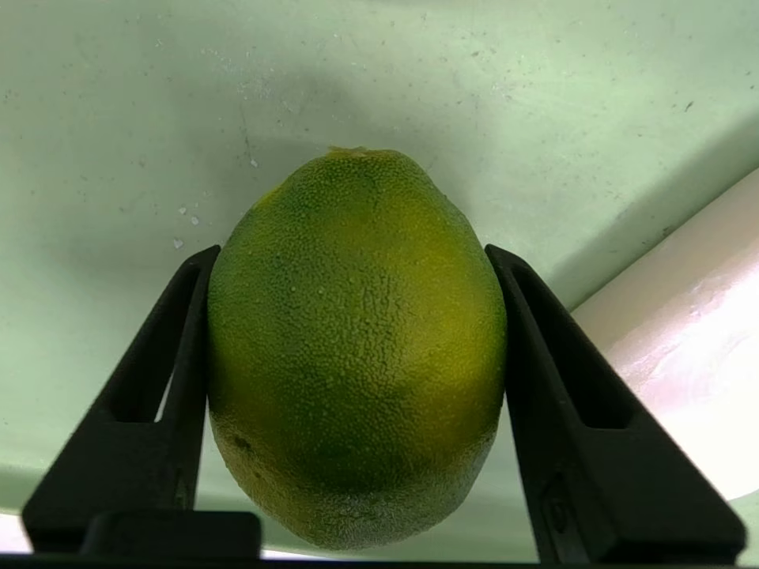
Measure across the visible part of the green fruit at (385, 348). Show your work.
Physical size ≈ 5.4 cm
Edges: (210, 348), (504, 348)
Size in pixels = 504 - 210 = 294 px
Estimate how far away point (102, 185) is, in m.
0.131
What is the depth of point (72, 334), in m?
0.148
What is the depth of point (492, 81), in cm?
11.9
